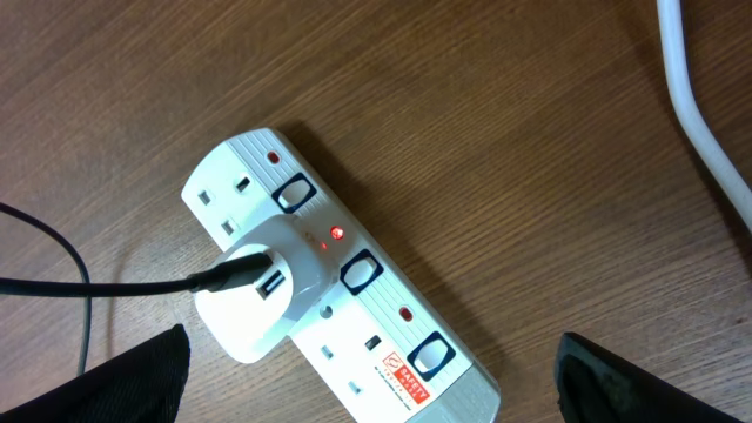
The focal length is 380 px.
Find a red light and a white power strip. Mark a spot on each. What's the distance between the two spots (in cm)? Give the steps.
Red light: pixel (337, 233), depth ~ 20.0 cm
White power strip: pixel (401, 370), depth ~ 18.8 cm
Gap in the image plane ~ 7.5 cm
Depth gap = 20.0 - 18.8 = 1.2 cm
Distance = sqrt(gap in the image plane**2 + depth gap**2) = sqrt(7.5**2 + 1.2**2) = 7.6 cm
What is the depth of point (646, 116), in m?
0.181
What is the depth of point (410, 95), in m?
0.208
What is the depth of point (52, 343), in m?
0.276
